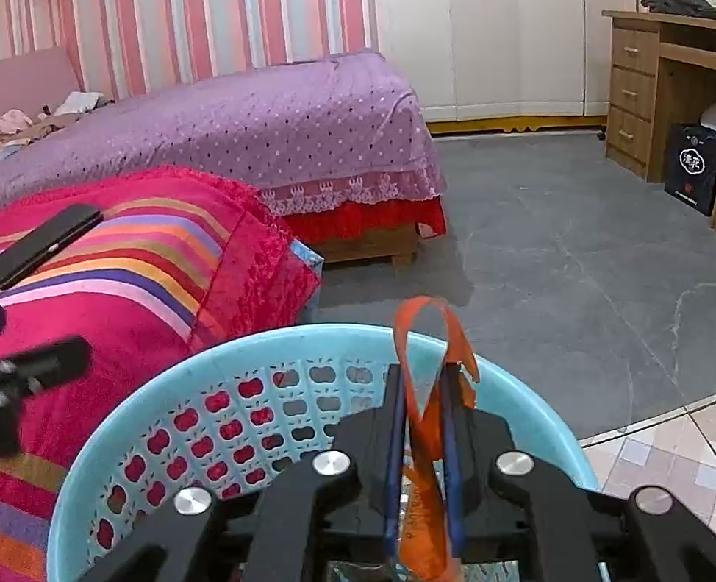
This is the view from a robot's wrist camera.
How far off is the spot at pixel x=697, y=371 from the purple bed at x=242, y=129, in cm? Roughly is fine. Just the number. 118
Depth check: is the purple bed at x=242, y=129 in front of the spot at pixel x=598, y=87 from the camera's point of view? Yes
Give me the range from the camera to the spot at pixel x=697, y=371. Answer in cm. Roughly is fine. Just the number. 76
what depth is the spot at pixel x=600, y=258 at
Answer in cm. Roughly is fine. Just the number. 117
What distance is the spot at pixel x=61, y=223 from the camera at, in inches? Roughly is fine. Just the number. 17
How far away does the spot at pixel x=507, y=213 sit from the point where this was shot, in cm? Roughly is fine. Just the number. 150
